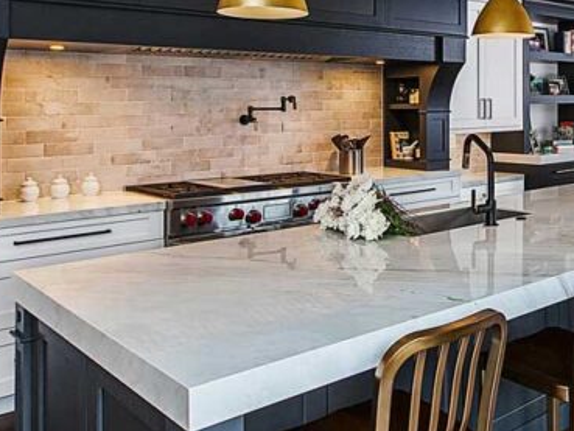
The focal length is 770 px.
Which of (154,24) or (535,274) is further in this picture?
(154,24)

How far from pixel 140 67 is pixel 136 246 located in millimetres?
1137

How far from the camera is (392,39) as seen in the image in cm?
482

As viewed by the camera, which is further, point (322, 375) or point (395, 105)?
point (395, 105)

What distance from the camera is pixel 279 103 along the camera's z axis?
198 inches

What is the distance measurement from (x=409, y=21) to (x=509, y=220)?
226 cm

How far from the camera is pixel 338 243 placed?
2.63 m

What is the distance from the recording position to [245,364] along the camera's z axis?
4.83ft

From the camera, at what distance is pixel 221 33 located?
13.5ft

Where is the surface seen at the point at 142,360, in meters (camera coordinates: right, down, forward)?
(-0.27, 0.28, 1.53)

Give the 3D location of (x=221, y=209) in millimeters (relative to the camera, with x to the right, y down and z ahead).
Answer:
(-329, -34, 4082)

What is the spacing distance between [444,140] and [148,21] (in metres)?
2.32

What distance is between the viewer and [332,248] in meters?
2.55

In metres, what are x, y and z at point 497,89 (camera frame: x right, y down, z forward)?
(1.62, -0.98, 5.74)

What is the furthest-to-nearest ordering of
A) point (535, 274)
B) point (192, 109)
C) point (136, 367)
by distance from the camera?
point (192, 109)
point (535, 274)
point (136, 367)

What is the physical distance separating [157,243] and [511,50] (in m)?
3.31

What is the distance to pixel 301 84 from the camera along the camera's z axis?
5.11 m

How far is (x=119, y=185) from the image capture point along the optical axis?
448cm

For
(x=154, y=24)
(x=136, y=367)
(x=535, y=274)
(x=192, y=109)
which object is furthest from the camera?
(x=192, y=109)

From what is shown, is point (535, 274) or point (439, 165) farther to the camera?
point (439, 165)

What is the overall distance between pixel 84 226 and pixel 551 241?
2.22 metres

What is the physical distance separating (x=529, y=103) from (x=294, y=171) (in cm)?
220

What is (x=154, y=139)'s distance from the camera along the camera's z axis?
180 inches
